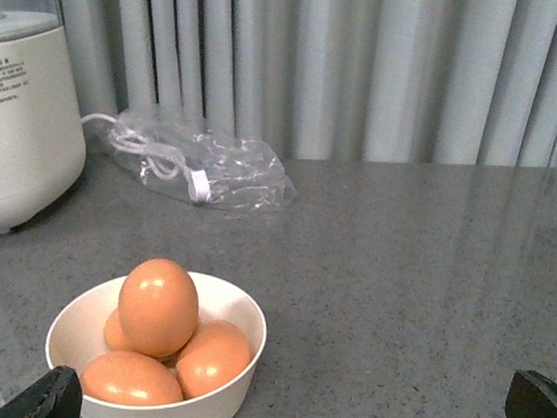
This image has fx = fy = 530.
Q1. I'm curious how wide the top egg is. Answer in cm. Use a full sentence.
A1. The breadth of the top egg is about 4.3 cm.

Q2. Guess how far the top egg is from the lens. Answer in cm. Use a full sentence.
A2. Looking through the camera, the top egg is about 26.9 cm away.

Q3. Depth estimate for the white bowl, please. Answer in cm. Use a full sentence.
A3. The white bowl lies at roughly 25.3 cm from the camera.

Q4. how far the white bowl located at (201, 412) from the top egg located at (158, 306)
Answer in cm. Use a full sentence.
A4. The vector from the white bowl to the top egg has a length of 5.7 cm.

